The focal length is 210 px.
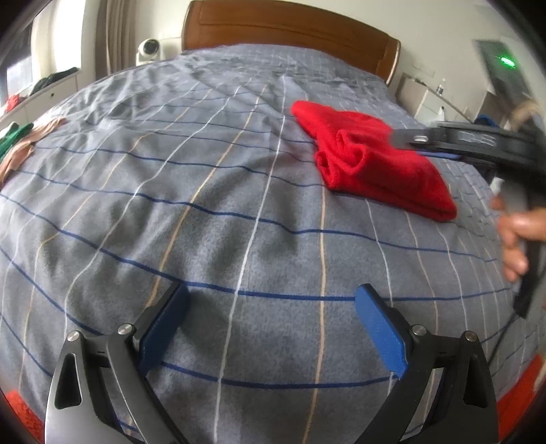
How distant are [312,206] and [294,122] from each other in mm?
174

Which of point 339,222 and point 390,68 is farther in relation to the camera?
point 390,68

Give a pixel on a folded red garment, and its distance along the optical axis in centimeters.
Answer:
(375,164), 16.5 centimeters

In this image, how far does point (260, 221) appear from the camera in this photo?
0.138 meters

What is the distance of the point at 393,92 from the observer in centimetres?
141.3

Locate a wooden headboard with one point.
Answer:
[290,30]

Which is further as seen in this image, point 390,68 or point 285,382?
point 390,68

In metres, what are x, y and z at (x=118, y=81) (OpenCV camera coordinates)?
(-0.438, -0.418, 0.373)

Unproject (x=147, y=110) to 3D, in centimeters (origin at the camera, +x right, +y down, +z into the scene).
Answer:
(-18.8, -17.8, 24.7)

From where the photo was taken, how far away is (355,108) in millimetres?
465

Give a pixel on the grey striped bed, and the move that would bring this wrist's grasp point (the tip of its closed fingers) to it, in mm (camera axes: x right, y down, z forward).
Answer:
(204, 212), offset (-43, -44, 3)

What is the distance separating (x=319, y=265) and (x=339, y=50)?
177.5cm

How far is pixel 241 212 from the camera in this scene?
0.140 m

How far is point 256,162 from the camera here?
181 mm

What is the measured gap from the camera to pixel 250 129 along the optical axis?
234 millimetres

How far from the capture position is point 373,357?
0.298 ft

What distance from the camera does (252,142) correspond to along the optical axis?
0.686ft

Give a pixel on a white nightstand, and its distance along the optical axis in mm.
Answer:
[426, 99], 1050 mm

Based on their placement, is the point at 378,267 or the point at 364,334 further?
the point at 378,267

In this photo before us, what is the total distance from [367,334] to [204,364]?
8.7cm

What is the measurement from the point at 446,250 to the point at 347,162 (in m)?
0.137
